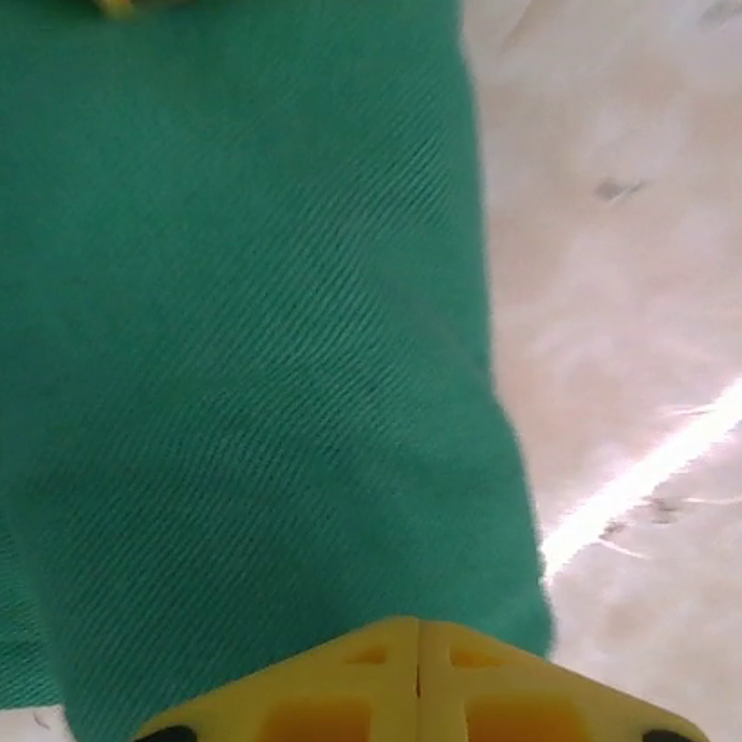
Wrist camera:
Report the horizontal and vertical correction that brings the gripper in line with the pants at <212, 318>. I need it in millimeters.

left by 32; up by 35

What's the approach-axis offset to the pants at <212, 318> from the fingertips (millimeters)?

33

